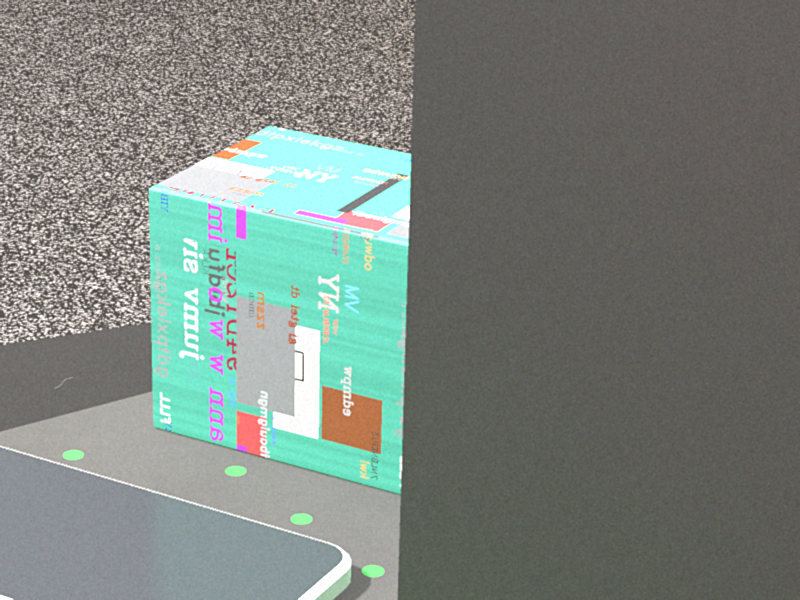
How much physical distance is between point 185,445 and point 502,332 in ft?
0.96

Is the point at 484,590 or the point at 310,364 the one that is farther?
the point at 310,364

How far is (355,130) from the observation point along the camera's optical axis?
3239 millimetres

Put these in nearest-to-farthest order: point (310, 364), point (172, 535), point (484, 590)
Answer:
point (484, 590), point (172, 535), point (310, 364)

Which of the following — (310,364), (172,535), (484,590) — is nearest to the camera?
(484,590)

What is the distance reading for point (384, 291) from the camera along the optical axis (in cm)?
59.9

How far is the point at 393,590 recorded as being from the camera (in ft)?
1.88

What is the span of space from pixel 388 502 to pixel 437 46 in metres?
0.27

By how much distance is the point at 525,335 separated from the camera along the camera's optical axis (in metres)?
0.36

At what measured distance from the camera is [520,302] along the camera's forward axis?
14.25 inches

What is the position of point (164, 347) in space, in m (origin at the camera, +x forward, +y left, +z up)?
(0.643, 0.069, -0.014)

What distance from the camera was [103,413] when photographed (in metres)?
0.67

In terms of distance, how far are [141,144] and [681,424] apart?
2.87 meters

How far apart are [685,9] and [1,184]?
8.987ft

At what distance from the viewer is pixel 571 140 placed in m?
0.34

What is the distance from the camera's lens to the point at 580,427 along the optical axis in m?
0.35

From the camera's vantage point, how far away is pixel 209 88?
341.0 centimetres

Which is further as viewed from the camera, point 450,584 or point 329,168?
point 329,168

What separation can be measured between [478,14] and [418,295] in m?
0.06

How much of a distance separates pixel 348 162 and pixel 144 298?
2002mm

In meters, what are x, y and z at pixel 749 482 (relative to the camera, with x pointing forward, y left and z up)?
(0.319, -0.051, -0.027)

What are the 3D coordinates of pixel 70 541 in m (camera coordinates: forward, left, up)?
(0.575, 0.087, -0.064)
